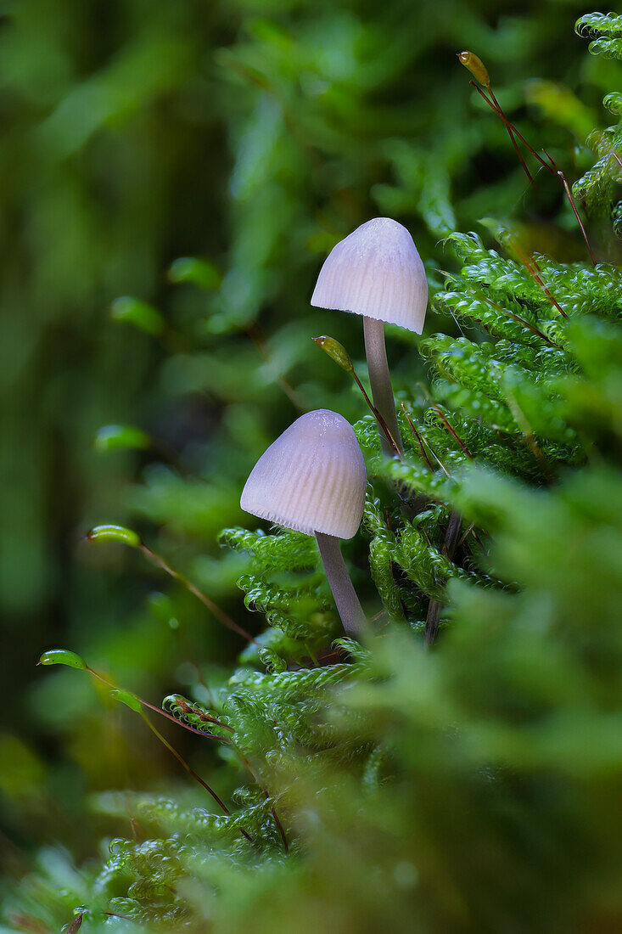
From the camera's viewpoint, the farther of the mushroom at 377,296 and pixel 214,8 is pixel 214,8.
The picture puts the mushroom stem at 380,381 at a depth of 6.5 centimeters.
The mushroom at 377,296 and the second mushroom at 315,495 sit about 1.4 centimeters from each other.
